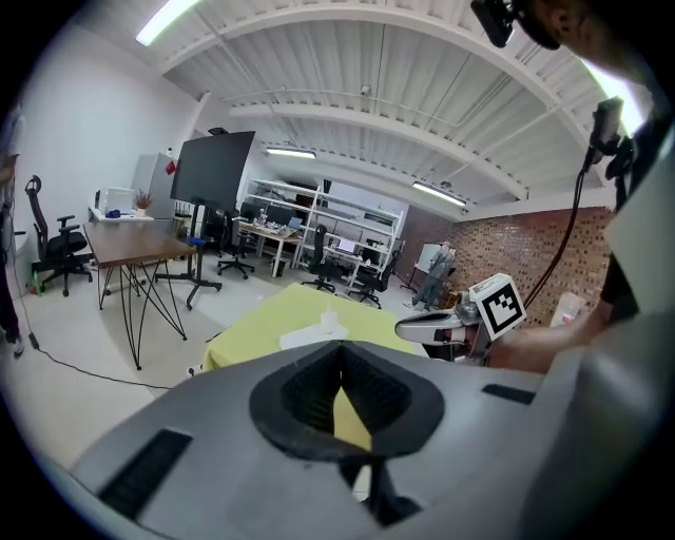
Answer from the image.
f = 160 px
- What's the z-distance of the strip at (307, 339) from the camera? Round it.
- 40 centimetres
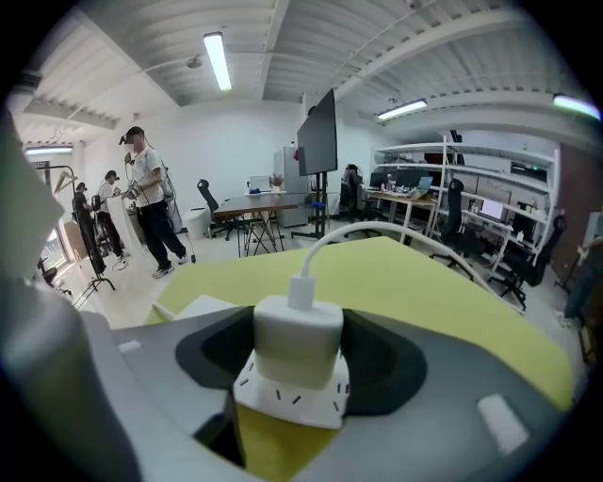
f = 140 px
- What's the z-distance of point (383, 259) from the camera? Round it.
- 30 centimetres
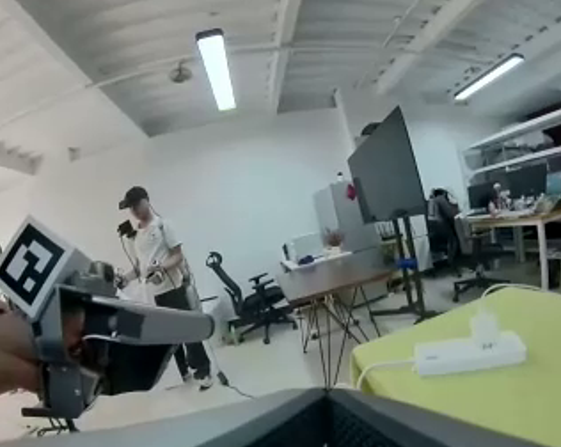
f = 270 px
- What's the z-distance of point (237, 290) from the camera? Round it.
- 288 centimetres
